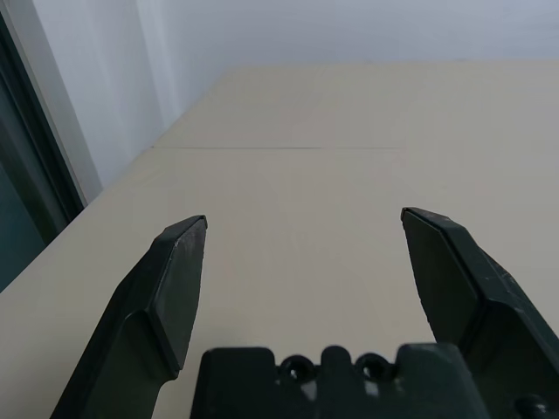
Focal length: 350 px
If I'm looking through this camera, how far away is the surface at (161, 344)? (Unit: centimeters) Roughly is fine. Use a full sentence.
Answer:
The surface at (161, 344) appears at a camera distance of 8 centimeters.
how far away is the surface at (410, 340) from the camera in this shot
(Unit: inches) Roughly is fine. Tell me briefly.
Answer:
The surface at (410, 340) is at a depth of 8 inches.
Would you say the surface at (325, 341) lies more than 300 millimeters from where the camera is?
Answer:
no
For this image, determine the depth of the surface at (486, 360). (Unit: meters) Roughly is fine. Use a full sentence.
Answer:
The surface at (486, 360) has a depth from the camera of 0.08 meters.
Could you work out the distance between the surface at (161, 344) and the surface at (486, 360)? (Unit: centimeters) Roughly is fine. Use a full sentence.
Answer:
A straight line from the surface at (161, 344) to the surface at (486, 360) would be 8 centimeters long.
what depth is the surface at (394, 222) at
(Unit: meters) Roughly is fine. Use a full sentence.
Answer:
The surface at (394, 222) lies at roughly 0.32 meters from the camera.
